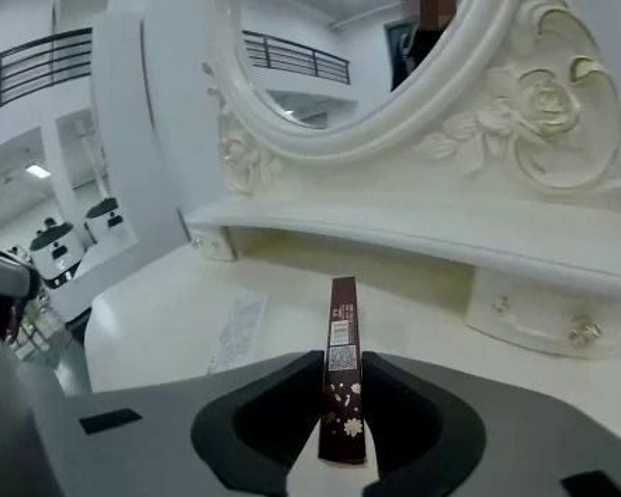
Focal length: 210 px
the point at (535, 141) distance to camera:
11.8 cm
measured depth of the point at (273, 201):
39.5 cm
the point at (208, 90) depth estimate:
40.0 cm
camera-to-point at (533, 271) distance:
8.5 cm
the point at (488, 79) depth (from camera):
12.6 cm
the point at (180, 325)/the point at (221, 236) farther from lens:
the point at (221, 236)
3D distance between the point at (221, 236) and the point at (535, 141):
46.5 cm
